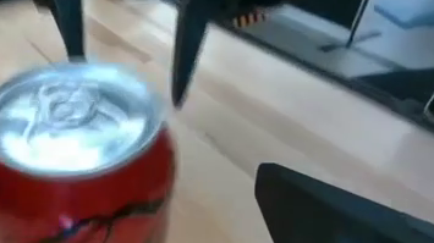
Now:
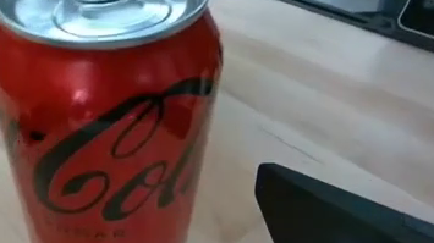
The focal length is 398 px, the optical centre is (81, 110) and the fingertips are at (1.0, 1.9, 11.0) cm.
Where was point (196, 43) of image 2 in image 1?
[146, 168]
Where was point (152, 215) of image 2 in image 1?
out of view
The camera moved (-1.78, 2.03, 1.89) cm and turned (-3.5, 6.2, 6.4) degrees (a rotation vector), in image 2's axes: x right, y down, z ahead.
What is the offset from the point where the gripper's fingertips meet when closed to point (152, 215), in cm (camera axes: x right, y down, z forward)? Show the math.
Same point in image 1: out of view, so can't triangulate
Estimated depth ~ 11.9 cm
Right of the camera = (x - centre x) * depth / focal length = (152 - 81) * 11.9 / 398 = 2.1 cm
Down from the camera = (y - centre y) * depth / focal length = (215 - 110) * 11.9 / 398 = 3.1 cm
From the fingertips = (right, down, depth) - fingertips = (2.1, 3.1, 11.9) - (1.0, 1.9, 11.0) = (1.1, 1.2, 0.9) cm
Is that point where the fingertips would close? maybe
